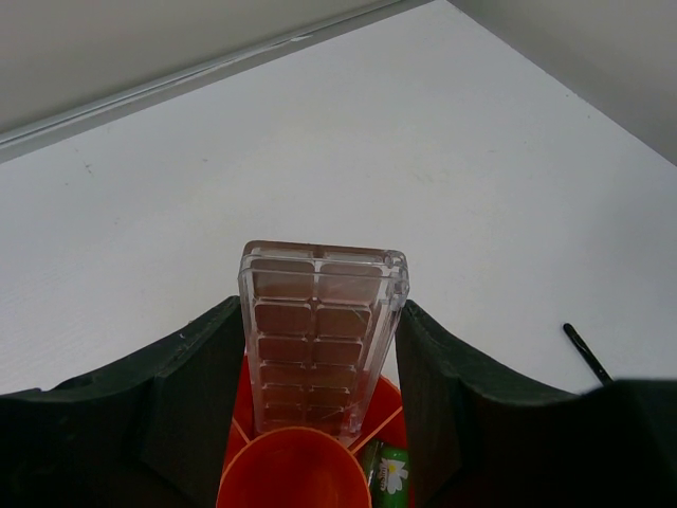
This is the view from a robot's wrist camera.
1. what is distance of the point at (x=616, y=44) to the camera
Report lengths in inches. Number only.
20.2
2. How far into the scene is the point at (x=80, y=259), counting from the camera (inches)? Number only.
12.8
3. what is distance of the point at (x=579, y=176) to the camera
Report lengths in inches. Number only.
17.4
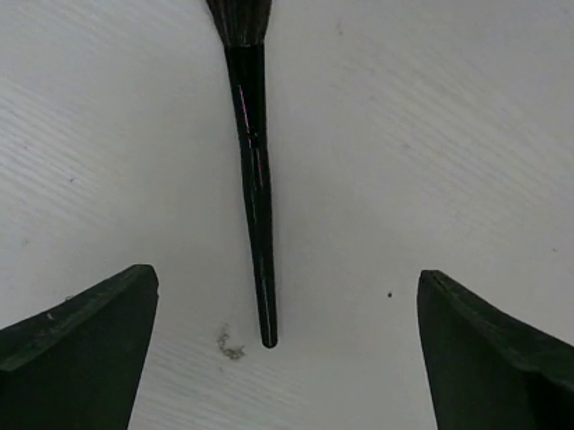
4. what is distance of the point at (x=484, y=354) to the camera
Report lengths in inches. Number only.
3.7
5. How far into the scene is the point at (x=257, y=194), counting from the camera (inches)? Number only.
9.0
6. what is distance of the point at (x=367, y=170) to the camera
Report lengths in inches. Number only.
9.4
